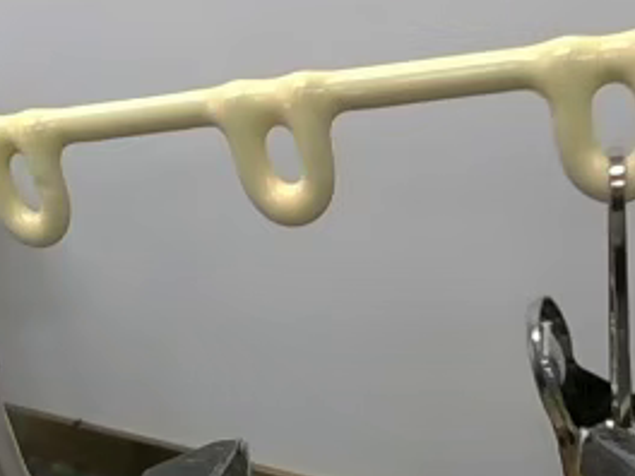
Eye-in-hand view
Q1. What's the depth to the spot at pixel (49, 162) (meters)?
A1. Roughly 0.168 m from the viewpoint.

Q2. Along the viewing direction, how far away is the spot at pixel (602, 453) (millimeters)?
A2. Roughly 97 mm.

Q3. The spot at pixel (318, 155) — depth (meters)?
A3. I'd estimate 0.158 m.

